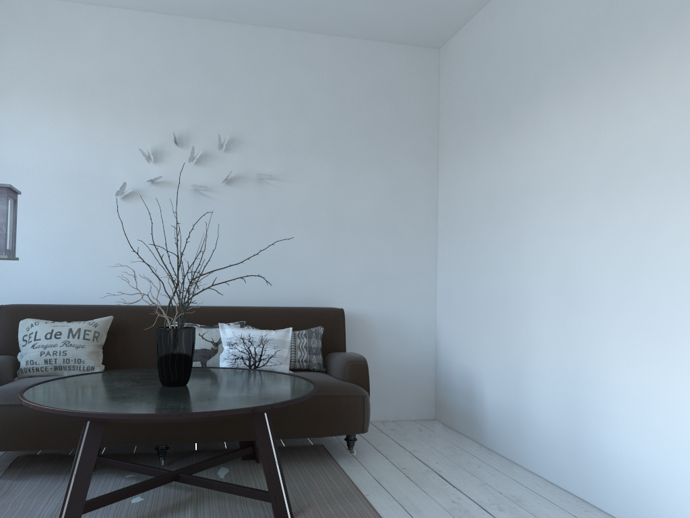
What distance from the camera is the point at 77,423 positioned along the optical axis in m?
2.95

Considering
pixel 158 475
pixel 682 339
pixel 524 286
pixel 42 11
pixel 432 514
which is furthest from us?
pixel 42 11

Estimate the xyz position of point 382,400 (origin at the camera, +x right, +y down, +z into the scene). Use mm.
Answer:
(274, 959, 4380)

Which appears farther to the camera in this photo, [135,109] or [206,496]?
[135,109]

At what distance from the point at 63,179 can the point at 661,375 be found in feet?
11.7

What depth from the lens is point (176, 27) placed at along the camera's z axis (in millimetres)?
4084

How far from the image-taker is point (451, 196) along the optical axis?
14.1ft

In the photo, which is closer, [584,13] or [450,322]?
[584,13]

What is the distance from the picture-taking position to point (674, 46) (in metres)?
2.33

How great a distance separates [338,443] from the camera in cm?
372

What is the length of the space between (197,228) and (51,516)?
210 cm

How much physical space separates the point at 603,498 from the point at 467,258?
1.77 meters

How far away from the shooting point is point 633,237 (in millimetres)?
2517

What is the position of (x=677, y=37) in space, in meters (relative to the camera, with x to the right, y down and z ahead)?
(1.29, -0.90, 2.32)

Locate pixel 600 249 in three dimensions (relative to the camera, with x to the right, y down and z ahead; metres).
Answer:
(1.16, -0.09, 2.72)

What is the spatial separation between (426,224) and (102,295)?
7.67ft

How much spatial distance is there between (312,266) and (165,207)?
108cm

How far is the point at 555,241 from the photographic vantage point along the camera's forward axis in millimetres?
3056

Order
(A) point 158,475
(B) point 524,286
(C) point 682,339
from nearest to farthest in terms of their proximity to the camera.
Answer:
(C) point 682,339
(A) point 158,475
(B) point 524,286

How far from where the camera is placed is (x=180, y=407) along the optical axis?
7.48ft

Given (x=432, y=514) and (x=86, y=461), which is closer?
(x=86, y=461)

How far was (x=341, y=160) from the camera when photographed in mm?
4350

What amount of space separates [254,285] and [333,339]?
0.68 meters
